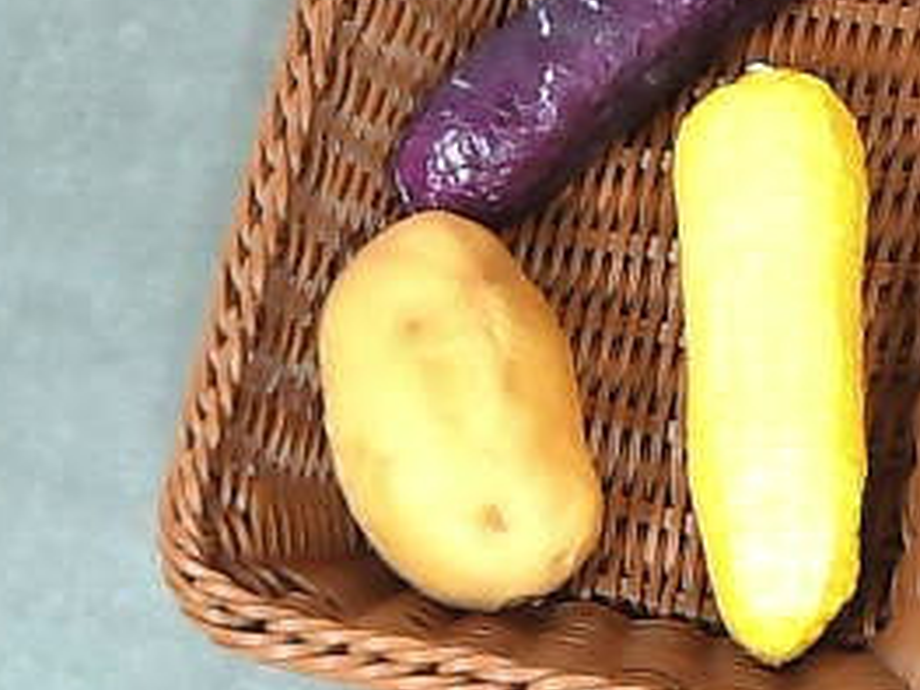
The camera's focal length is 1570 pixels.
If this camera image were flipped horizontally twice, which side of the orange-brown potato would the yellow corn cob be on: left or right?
Right
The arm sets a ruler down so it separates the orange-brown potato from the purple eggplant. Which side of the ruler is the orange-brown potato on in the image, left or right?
Left
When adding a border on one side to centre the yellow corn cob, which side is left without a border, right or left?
Left
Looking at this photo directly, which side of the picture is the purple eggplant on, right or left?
Right
